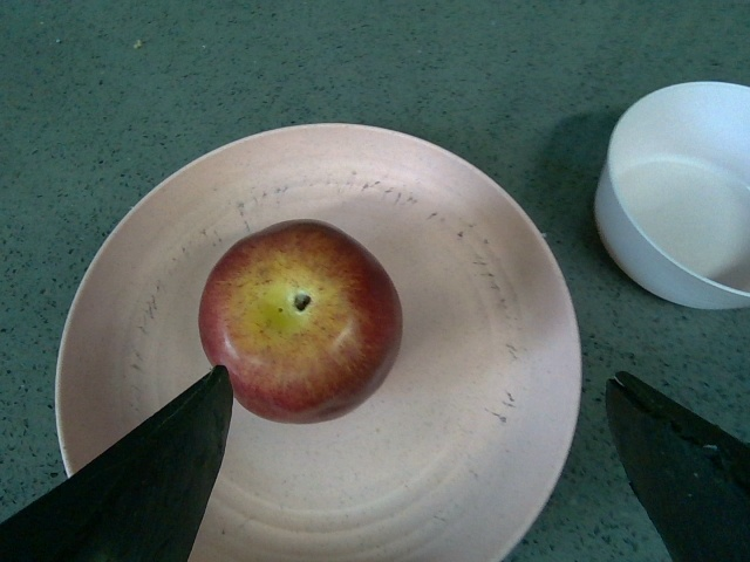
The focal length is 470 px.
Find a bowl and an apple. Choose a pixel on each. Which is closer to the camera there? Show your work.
Bowl: at (673, 192), depth ~ 26.0 cm
Apple: at (300, 310), depth ~ 15.9 cm
Comparison: 15.9 < 26.0
Closer: apple
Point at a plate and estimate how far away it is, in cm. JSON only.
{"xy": [441, 468], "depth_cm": 20.3}
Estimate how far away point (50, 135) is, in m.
0.289
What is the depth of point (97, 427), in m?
0.196
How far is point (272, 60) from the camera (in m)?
0.313
